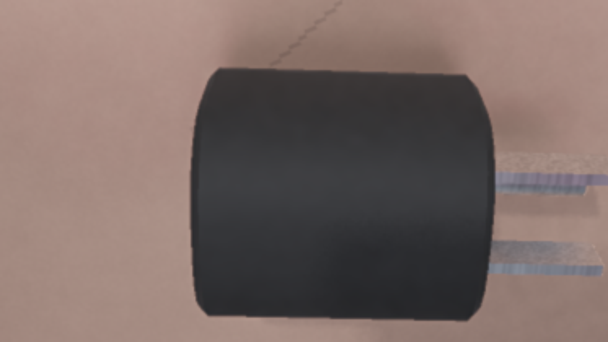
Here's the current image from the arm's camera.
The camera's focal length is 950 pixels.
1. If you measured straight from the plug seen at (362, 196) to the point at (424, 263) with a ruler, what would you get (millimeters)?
11 mm.
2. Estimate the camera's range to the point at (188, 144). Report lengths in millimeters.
140 mm.
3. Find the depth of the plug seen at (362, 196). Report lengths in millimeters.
107 mm.
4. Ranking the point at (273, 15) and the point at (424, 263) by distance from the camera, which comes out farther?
The point at (273, 15).
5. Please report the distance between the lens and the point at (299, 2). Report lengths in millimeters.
131 mm.
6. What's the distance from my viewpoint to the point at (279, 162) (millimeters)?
107 mm.
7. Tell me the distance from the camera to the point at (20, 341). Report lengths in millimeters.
155 mm.
